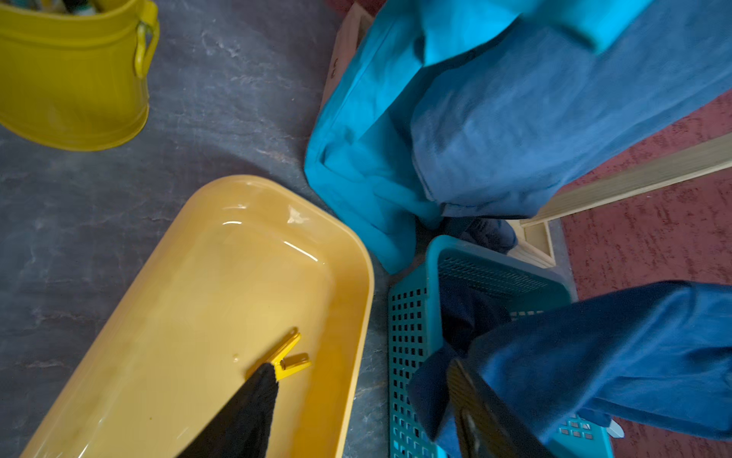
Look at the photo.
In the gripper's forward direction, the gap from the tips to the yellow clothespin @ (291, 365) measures 9 centimeters.
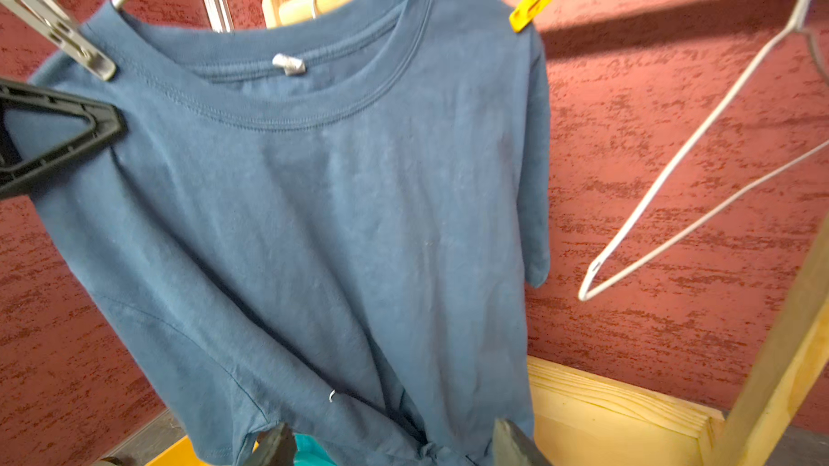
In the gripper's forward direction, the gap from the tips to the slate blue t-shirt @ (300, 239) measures 16 centimeters.
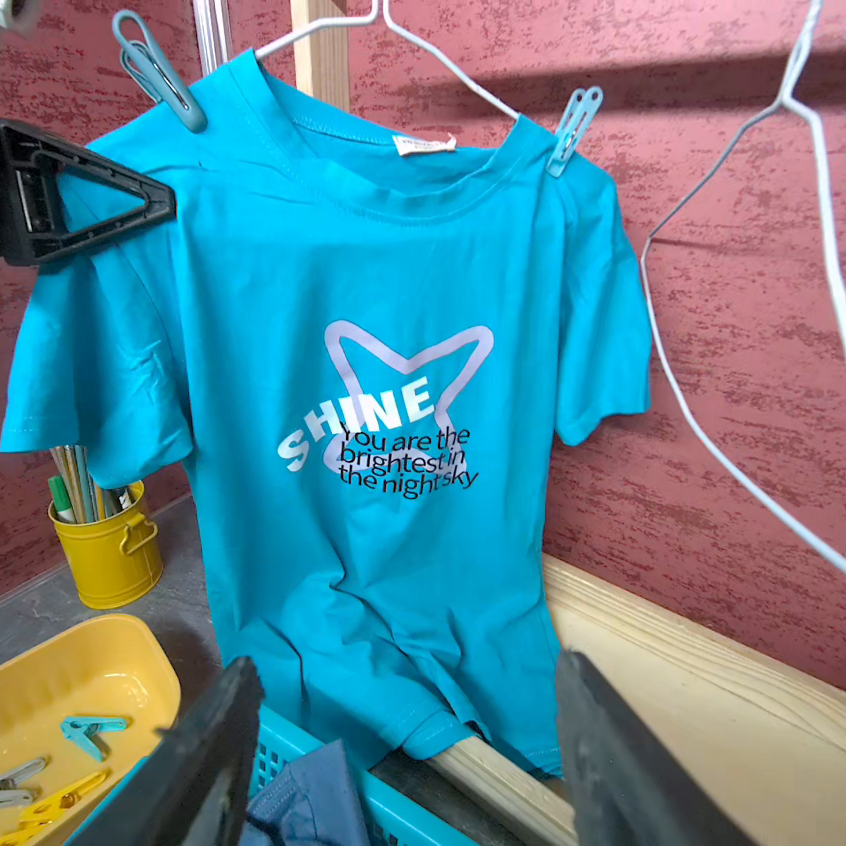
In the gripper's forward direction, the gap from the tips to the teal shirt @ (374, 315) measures 31 centimeters.
